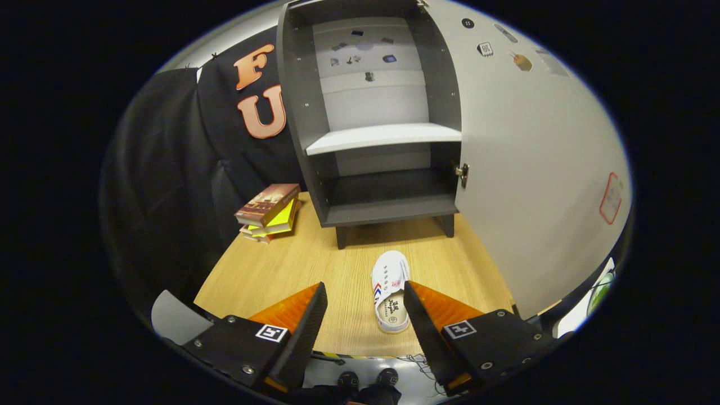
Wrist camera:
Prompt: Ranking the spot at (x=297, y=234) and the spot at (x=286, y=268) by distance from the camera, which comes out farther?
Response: spot at (x=297, y=234)

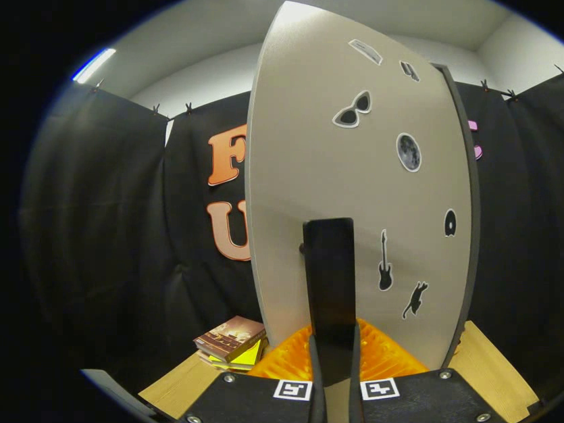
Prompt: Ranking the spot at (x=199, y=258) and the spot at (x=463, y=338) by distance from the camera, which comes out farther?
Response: spot at (x=199, y=258)

